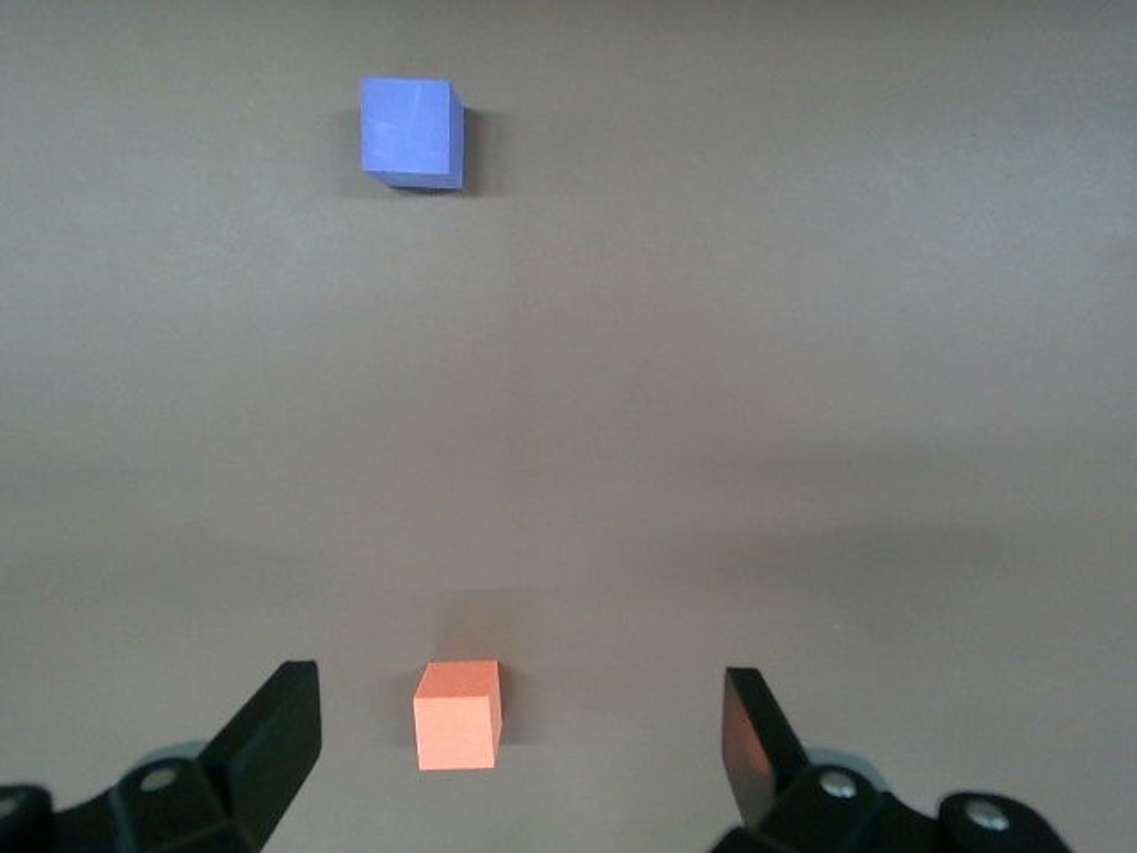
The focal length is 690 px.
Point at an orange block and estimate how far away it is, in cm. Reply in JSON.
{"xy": [459, 713], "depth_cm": 53.9}
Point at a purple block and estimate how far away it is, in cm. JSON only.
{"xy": [413, 134], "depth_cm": 46.1}
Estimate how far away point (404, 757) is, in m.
0.611
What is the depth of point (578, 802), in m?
0.619
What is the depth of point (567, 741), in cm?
60.9
